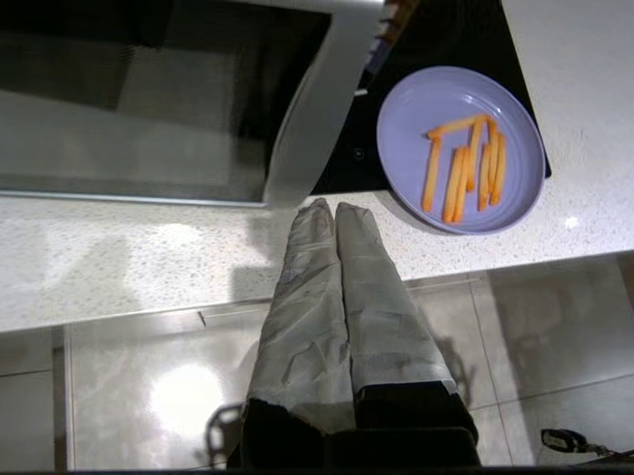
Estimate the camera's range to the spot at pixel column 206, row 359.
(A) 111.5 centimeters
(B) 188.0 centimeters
(A) 111.5 centimeters
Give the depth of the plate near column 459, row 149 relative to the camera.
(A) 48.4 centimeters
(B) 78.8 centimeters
(A) 48.4 centimeters
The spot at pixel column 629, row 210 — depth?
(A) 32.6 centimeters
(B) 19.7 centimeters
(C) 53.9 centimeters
(C) 53.9 centimeters
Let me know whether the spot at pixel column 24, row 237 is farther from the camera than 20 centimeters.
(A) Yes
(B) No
(A) Yes
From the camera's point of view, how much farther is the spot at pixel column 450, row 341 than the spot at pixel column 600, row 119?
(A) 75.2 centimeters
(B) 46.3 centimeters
(A) 75.2 centimeters
